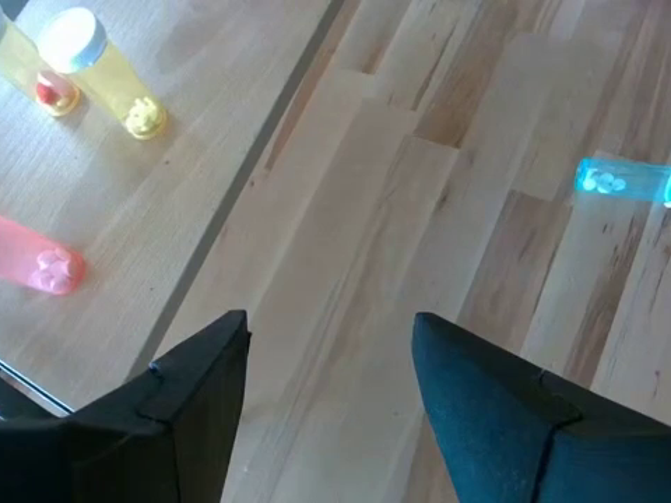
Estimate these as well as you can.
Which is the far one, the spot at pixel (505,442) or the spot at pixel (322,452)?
spot at pixel (322,452)

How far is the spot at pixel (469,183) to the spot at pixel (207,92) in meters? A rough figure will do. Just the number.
0.21

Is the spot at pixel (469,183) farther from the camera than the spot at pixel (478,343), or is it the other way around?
spot at pixel (469,183)

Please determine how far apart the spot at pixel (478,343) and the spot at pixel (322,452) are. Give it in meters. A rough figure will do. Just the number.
0.25

